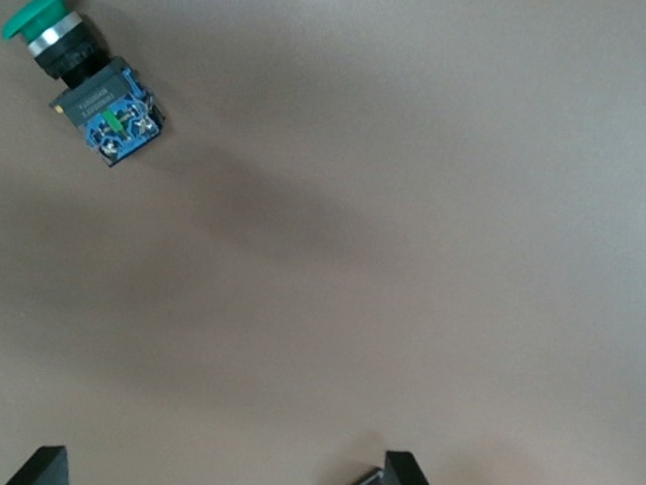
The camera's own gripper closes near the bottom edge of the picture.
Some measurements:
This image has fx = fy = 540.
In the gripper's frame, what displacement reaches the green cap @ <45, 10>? Left by 8.6 cm / up by 16.3 cm / forward by 9.1 cm.
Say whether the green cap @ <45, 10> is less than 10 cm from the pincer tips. Nope.
